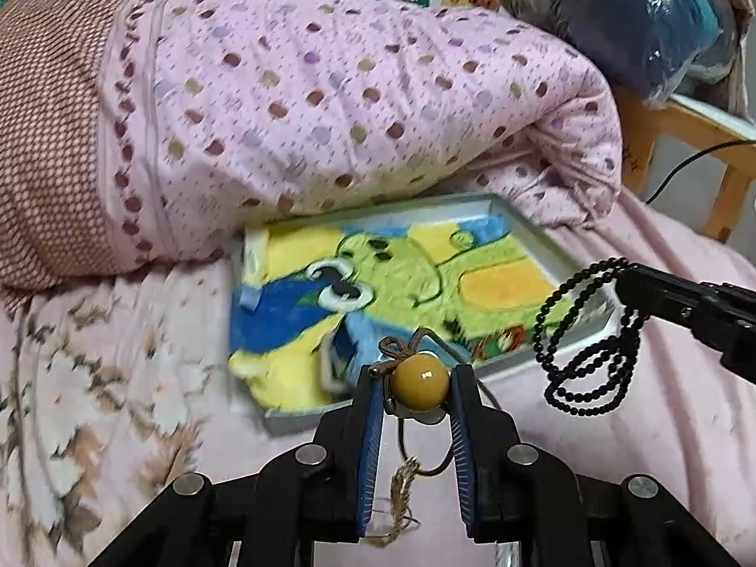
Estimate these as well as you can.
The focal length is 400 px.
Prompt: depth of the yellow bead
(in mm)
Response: ~111 mm

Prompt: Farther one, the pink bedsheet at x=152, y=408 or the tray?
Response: the tray

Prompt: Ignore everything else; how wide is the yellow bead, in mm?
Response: ~17 mm

